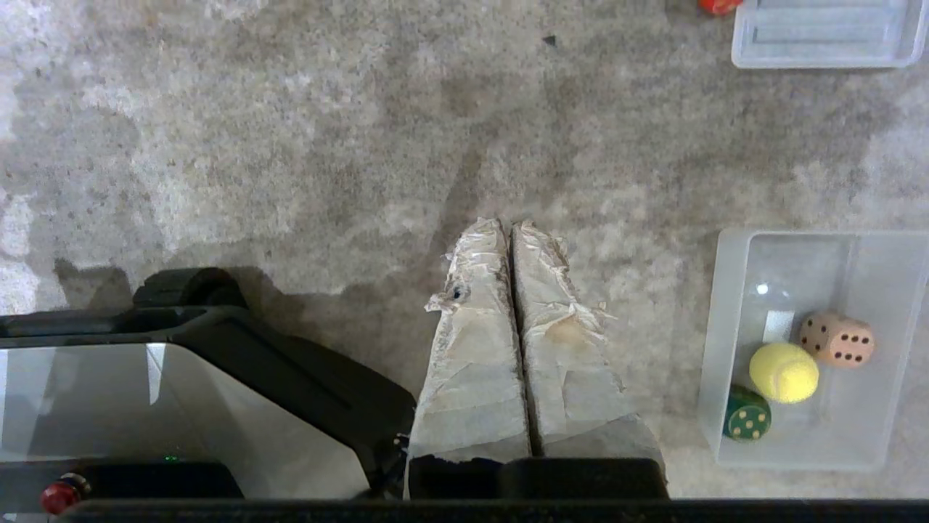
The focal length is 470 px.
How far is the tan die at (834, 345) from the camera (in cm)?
51.7
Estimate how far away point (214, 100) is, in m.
0.529
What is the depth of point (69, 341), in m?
0.337
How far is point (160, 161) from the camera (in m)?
0.551
